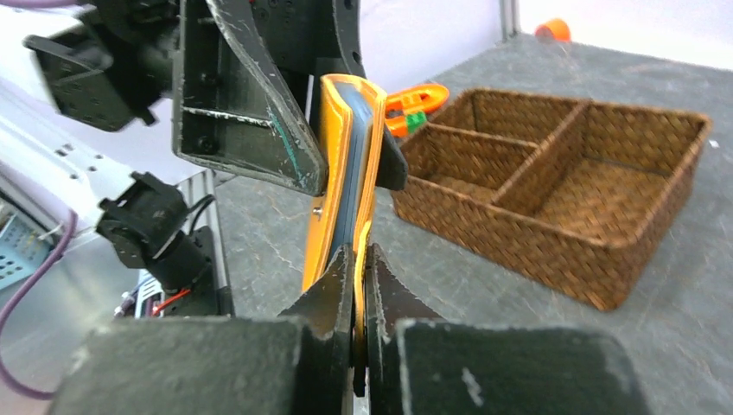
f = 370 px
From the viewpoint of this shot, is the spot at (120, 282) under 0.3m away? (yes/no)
No.
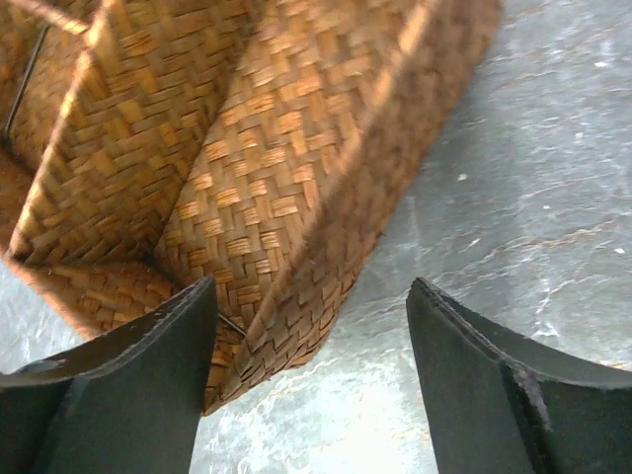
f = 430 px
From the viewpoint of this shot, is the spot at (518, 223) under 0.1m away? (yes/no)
No.
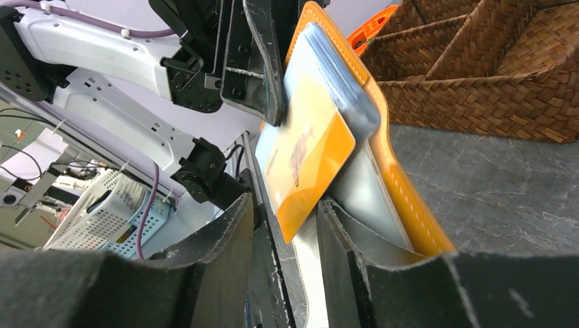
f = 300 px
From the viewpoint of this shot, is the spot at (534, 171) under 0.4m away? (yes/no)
Yes.
